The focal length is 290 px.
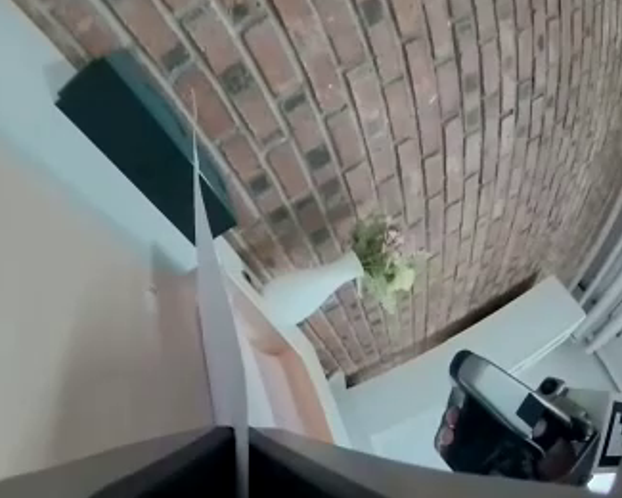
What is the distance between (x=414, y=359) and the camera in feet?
4.514

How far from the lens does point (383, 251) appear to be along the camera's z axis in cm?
53.6

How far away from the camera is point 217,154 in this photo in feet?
1.524

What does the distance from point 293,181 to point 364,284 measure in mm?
256

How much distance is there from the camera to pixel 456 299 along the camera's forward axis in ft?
4.106

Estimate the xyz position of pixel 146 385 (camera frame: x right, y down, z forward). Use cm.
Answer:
(-10.6, 9.1, 15.7)

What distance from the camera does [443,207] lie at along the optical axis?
79.2 cm

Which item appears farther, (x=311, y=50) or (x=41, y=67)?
(x=311, y=50)

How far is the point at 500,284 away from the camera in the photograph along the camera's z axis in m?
1.345

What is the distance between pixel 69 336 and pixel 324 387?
777 millimetres

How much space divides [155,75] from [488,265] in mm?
1261

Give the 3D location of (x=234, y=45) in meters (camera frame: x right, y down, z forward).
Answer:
(-0.093, -0.295, 0.370)

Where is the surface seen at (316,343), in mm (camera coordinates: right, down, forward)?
(29, 347, 1050)

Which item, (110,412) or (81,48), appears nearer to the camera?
(110,412)

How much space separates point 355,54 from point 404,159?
25.4cm

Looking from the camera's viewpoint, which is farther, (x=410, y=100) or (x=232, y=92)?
(x=410, y=100)

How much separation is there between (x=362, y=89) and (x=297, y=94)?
11.9 cm

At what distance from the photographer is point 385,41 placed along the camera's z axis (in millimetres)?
451

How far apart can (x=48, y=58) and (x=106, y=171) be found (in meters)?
0.186

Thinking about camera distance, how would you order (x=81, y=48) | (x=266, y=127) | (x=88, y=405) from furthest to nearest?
(x=266, y=127)
(x=81, y=48)
(x=88, y=405)

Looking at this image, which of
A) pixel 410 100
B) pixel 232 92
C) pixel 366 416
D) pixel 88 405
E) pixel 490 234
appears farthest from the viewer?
pixel 366 416

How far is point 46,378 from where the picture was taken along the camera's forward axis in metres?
0.092

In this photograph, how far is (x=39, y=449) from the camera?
7.0 cm
